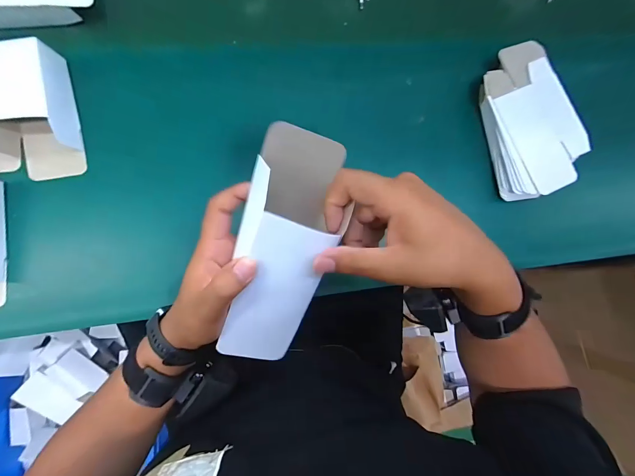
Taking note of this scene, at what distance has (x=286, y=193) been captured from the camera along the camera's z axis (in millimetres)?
245

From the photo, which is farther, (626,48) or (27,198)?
(626,48)

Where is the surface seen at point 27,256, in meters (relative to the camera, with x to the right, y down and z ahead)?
(-0.342, 0.021, 0.361)

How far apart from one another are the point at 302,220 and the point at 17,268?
0.353 m

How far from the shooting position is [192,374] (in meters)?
0.298

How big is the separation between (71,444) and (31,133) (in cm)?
35.5

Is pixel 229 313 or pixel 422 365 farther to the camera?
pixel 422 365

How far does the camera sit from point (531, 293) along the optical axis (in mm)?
247

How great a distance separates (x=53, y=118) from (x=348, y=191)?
354 millimetres

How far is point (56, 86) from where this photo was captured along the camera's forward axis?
13.75 inches

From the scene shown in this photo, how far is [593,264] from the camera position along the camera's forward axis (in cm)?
75.1

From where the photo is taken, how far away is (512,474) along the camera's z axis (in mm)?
286

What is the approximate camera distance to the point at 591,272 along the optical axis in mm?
769

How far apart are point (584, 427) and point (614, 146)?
62.2 centimetres

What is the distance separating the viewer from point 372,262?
21.7 cm

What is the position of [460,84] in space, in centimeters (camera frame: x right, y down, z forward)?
(20.6, -22.1, 44.2)

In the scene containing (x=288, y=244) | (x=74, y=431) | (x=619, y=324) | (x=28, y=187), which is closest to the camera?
(x=288, y=244)

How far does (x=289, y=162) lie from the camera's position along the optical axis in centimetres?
23.4

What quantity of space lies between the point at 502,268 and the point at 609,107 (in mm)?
736

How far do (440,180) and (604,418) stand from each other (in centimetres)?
83.1

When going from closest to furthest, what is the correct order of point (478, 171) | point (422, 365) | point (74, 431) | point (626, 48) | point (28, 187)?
point (74, 431) → point (28, 187) → point (478, 171) → point (626, 48) → point (422, 365)

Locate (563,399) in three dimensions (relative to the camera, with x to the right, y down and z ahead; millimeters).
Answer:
(236, 155, 294)

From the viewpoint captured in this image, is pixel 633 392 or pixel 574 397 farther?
pixel 633 392
